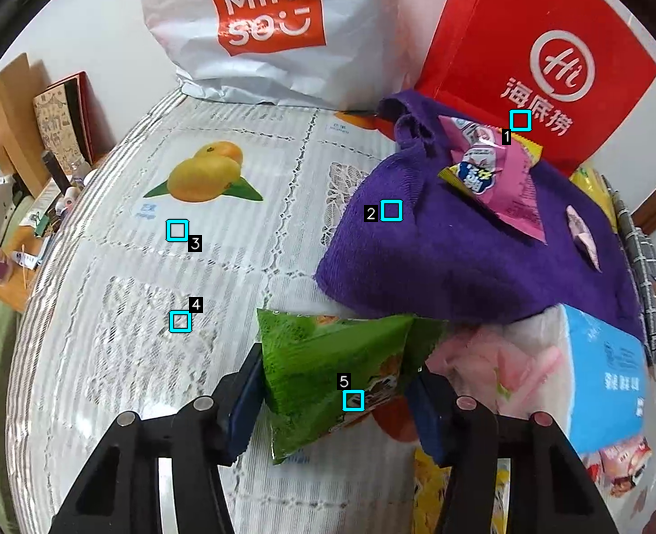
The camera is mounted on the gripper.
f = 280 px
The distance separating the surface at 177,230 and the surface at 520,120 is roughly 33.7cm.
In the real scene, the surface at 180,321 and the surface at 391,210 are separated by 12.4cm, point to point.
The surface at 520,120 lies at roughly 21.6cm from the camera.
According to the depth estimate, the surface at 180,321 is 12.8cm from the camera.
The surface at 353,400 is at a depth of 9.1cm.
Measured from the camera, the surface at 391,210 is 13.8cm away.
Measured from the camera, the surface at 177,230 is 15.3cm away.
